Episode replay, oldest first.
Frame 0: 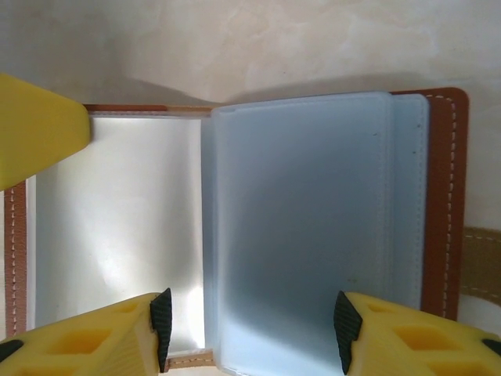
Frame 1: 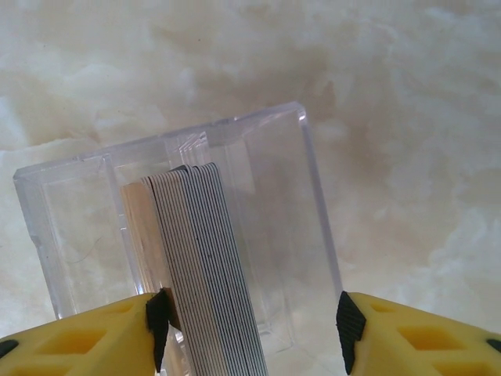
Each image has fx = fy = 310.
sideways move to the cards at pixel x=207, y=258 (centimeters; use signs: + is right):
-1.3
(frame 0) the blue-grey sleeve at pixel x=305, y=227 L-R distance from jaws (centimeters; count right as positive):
1.6
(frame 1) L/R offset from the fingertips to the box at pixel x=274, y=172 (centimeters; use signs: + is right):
1.2
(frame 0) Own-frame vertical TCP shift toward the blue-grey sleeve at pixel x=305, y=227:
up
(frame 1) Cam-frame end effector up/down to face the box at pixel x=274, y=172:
up
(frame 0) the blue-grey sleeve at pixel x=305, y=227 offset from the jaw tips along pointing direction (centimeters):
1.1
